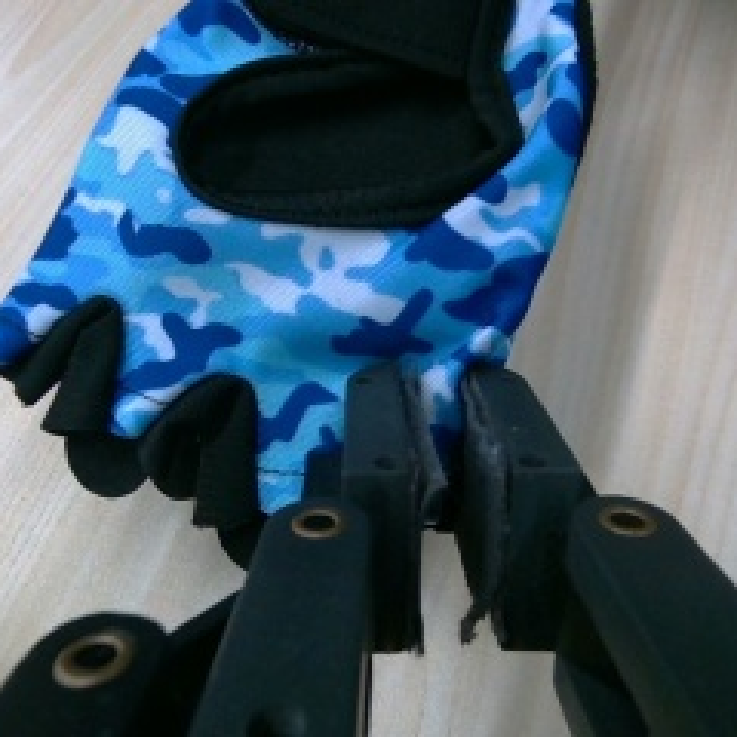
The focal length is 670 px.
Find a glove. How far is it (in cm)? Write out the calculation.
Pixel: (302, 231)
Edge pixels: (106, 113), (508, 344)
Size in pixels = sqrt((508 - 106)^2 + (344 - 113)^2) = 464 px
Actual size ≈ 6.7 cm
Depth = focal length * actual size / size in pixels = 670 * 6.7 / 464 = 9.7 cm
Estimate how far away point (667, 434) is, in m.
0.131
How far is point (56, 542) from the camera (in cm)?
14.8
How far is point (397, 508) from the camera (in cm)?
7.3
